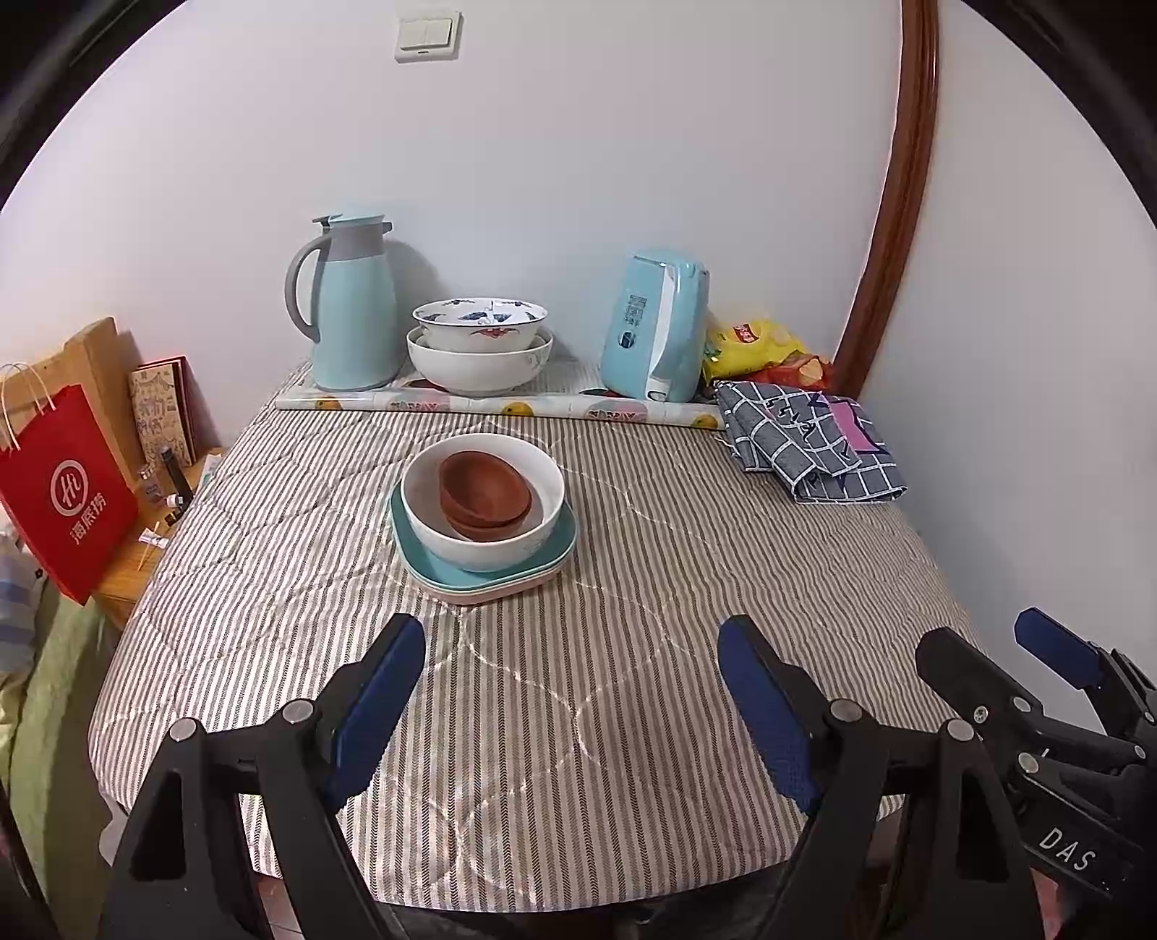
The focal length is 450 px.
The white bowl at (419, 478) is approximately 11.8 centimetres in width.
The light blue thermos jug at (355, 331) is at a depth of 49.7 centimetres.
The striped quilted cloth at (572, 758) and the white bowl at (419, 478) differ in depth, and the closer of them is the striped quilted cloth.
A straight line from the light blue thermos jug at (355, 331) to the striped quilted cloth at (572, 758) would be 53.6 centimetres long.
